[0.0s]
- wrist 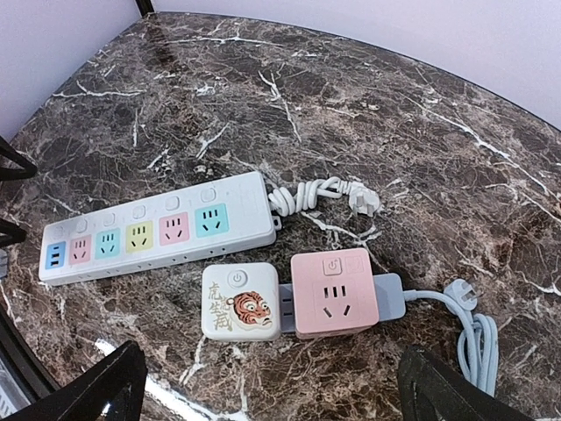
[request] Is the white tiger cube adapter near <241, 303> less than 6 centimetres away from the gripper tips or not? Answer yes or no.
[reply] no
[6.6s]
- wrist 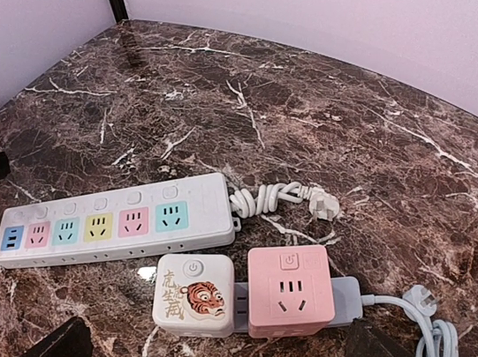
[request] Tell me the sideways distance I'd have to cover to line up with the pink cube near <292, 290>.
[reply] Best guess: 5.0 centimetres to the right.
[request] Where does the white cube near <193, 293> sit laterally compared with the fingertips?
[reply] 1.8 centimetres to the left, more or less.
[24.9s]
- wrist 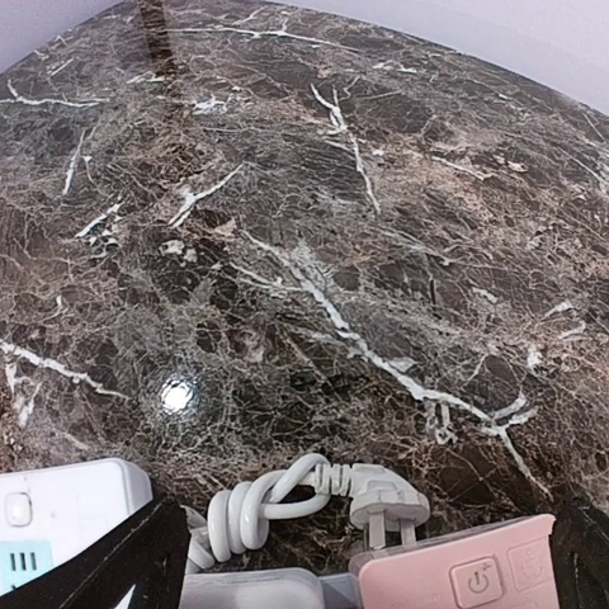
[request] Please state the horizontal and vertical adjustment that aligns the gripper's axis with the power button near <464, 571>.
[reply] Needs 2.4 centimetres to the right and 1.6 centimetres down to point at the power button near <464, 571>.
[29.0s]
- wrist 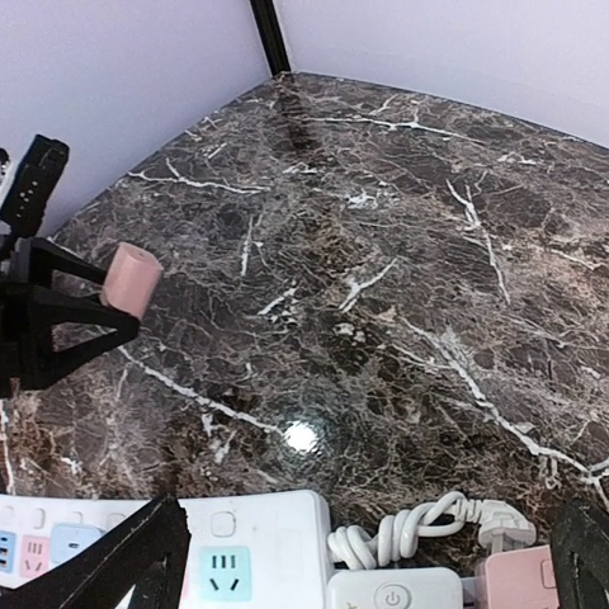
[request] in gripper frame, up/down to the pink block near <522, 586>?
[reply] Nudge it 7.7 centimetres down.
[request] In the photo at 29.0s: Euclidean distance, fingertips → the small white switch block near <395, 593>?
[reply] It measures 8.7 centimetres.
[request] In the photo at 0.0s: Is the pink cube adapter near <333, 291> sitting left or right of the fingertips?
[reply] The answer is right.
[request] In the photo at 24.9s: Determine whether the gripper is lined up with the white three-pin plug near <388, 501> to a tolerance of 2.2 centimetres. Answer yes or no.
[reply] no
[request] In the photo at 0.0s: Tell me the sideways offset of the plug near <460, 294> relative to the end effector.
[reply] 18.2 centimetres to the right to line up with the plug near <460, 294>.
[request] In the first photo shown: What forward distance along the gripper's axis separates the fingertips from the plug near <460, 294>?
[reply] Roughly 12.6 centimetres.
